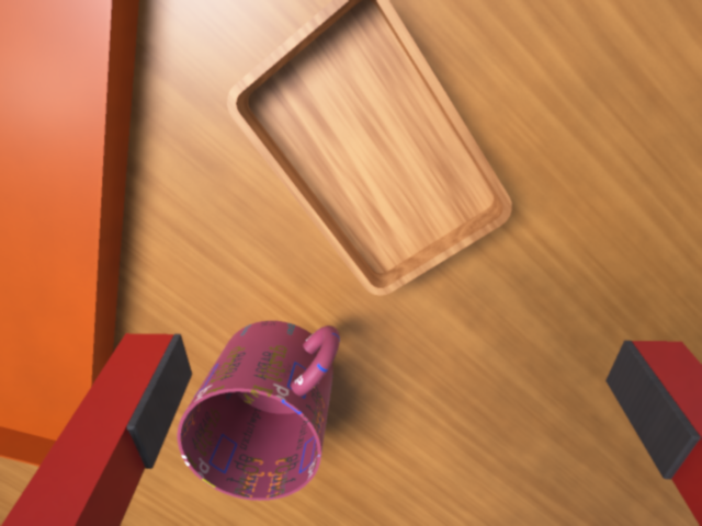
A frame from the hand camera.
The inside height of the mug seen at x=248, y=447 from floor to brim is 2.9 inches.
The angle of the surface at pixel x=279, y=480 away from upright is 1°.
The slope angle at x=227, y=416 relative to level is 89°.
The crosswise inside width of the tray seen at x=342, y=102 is 3.4 inches.
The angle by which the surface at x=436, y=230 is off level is 0°.
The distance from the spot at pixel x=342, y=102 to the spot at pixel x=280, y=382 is 6.4 inches.
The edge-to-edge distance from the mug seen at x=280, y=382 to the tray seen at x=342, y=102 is 1.2 inches.
